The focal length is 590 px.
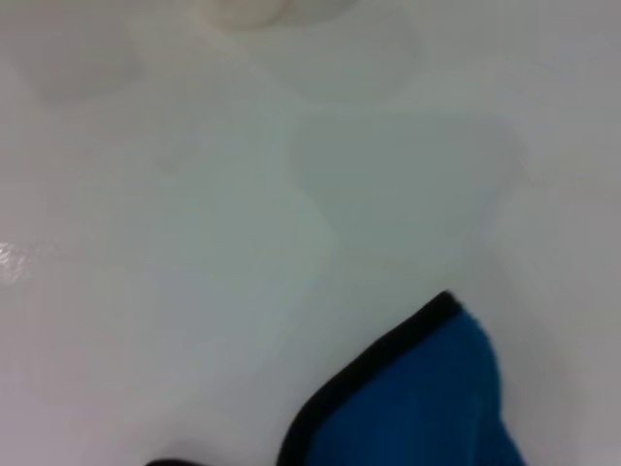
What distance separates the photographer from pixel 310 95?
28.7cm

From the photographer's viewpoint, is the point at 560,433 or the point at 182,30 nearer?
the point at 560,433

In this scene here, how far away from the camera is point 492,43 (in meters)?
0.305

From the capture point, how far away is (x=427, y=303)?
0.238 m

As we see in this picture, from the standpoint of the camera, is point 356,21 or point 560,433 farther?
point 356,21

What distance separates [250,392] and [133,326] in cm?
5.3

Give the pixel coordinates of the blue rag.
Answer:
[417, 398]

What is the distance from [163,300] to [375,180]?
0.106 m

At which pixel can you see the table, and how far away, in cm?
(195,244), 24.6 cm

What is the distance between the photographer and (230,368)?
223 millimetres

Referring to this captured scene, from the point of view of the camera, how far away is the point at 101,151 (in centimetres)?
26.7

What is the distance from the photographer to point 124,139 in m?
0.270

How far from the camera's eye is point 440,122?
281mm

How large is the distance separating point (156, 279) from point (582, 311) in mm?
174

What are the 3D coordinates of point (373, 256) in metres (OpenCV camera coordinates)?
(0.024, 0.010, 0.249)

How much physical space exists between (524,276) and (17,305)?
20.4 cm

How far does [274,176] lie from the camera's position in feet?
0.868

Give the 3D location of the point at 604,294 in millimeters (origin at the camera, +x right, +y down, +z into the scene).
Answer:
(119, 25, 246)
